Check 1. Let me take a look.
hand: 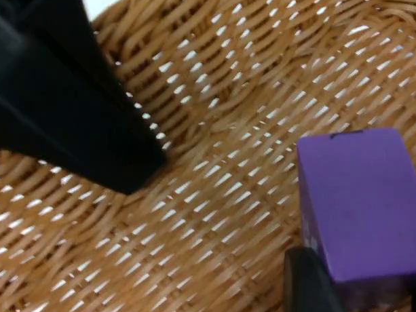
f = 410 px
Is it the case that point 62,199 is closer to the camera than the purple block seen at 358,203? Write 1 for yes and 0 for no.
0
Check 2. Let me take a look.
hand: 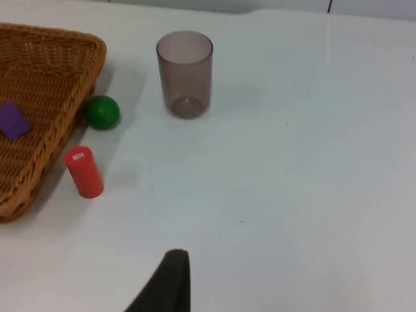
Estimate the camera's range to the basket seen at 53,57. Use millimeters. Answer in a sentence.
I'd say 596 millimetres.
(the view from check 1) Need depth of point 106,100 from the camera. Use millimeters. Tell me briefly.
Close to 137 millimetres.
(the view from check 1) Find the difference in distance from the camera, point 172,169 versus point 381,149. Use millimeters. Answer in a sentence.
Point 172,169 is 65 millimetres farther back.
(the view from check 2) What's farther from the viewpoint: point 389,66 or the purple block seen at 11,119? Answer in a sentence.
I think point 389,66.
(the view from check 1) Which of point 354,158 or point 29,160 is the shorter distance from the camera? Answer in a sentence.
Point 354,158 sits closer.
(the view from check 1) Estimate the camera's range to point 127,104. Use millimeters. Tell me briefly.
Approximately 146 millimetres.
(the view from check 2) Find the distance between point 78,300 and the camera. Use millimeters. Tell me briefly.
About 394 millimetres.
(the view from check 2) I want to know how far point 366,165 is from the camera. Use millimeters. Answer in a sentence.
Point 366,165 sits about 509 millimetres away.
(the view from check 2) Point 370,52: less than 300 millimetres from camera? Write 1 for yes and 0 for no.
0
